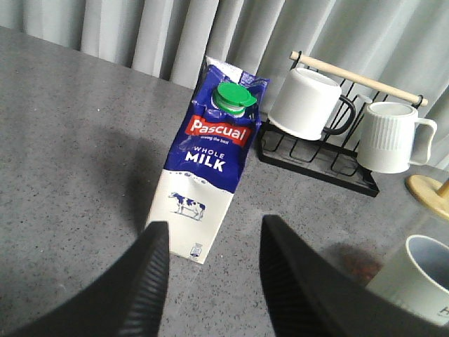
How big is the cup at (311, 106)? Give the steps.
Actual size ≈ 12.6 cm
Opposite edges: (280, 91), (349, 126)
Size in pixels = √((349 − 280)² + (126 − 91)²) = 77 px
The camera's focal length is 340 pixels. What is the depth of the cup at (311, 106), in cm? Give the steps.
Distance from the camera = focal length × actual size / size in pixels = 340 × 12.6 / 77 = 55.6 cm
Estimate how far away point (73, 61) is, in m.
0.664
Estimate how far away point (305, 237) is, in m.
0.477
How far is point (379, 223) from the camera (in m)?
0.567
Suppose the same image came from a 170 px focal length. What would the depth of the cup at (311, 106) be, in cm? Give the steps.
Distance from the camera = focal length × actual size / size in pixels = 170 × 12.6 / 77 = 27.8 cm
